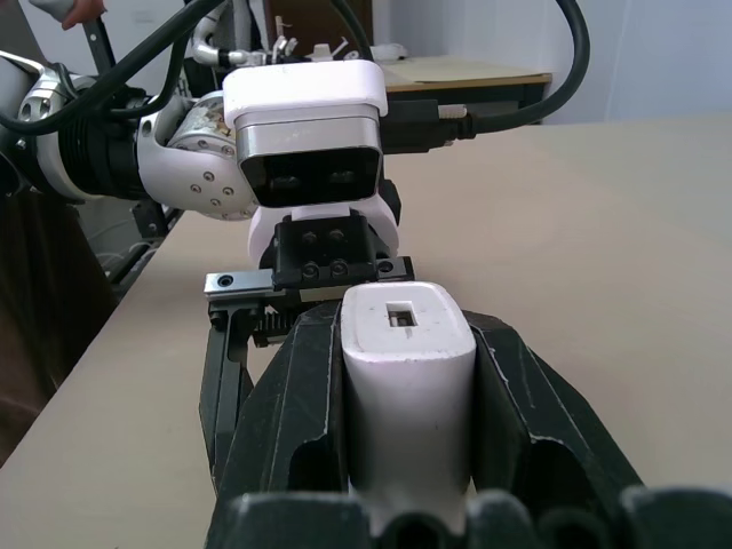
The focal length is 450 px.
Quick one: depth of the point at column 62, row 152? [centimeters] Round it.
Approx. 23 cm.
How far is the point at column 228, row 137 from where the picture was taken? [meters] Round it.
Approx. 0.23 m.
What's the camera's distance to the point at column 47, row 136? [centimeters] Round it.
Approx. 23 cm.
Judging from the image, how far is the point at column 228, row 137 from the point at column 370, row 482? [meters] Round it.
Approx. 0.20 m.
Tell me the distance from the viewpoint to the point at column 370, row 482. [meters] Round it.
Approx. 0.08 m.
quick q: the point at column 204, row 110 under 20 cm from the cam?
No.
